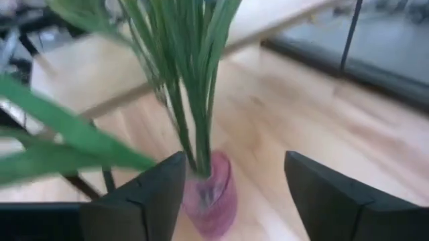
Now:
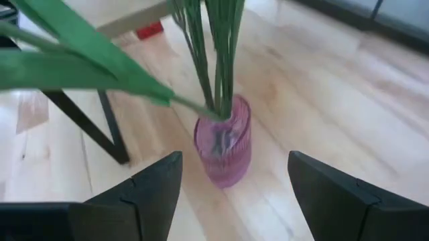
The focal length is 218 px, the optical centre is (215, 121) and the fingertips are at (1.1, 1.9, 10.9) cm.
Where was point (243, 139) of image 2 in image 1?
[225, 193]
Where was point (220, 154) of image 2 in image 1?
[206, 209]
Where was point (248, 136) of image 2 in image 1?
[230, 190]
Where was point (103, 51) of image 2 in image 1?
[93, 140]
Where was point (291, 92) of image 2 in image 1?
[275, 139]
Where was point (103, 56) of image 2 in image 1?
[95, 145]
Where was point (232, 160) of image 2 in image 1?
[217, 213]
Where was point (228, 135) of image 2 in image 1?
[212, 191]
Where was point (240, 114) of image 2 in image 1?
[220, 171]
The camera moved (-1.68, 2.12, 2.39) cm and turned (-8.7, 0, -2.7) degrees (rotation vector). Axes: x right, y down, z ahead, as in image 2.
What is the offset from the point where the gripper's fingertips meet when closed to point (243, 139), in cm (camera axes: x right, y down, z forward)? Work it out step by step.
Same point in image 1: (225, 193)
Lens distortion: small
With the camera's turn undone = (225, 193) rotated by (8.7, 0, 2.7) degrees = (222, 158)
Disparity in x = 222 - 243 = -21 px
Pixels from centre = 222 - 215 = 7 px
Depth = (focal length * move right - pixels from centre * move ahead) / disparity = (218 * (-1.68) - 7 * 2.39) / (-21) = (-366.24 - 16.73) / (-21) = -382.97 / (-21) = 18.2 cm
Right of the camera = (x - centre x) * depth / focal length = (243 - 215) * 18.2 / 218 = 2.3 cm
Down from the camera = (y - centre y) * depth / focal length = (139 - 121) * 18.2 / 218 = 1.5 cm
Offset = (right, down, depth) - fingertips = (2.3, 1.5, 18.2) - (1.1, 1.9, 10.9) = (1.2, -0.4, 7.3) cm
Between the fingers? no
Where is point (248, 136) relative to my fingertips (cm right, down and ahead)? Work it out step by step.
Same point in image 1: (230, 190)
Lens distortion: small
With the camera's turn undone = (230, 190) rotated by (8.7, 0, 2.7) degrees = (227, 156)
Disparity in x = 227 - 248 = -21 px
Pixels from centre = 227 - 215 = 12 px
Depth = (focal length * move right - pixels from centre * move ahead) / disparity = (218 * (-1.68) - 12 * 2.39) / (-21) = (-366.24 - 28.68) / (-21) = -394.92 / (-21) = 18.8 cm
Right of the camera = (x - centre x) * depth / focal length = (248 - 215) * 18.8 / 218 = 2.8 cm
Down from the camera = (y - centre y) * depth / focal length = (136 - 121) * 18.8 / 218 = 1.3 cm
Offset = (right, down, depth) - fingertips = (2.8, 1.3, 18.8) - (1.1, 1.9, 10.9) = (1.7, -0.6, 7.9) cm
Between the fingers? no
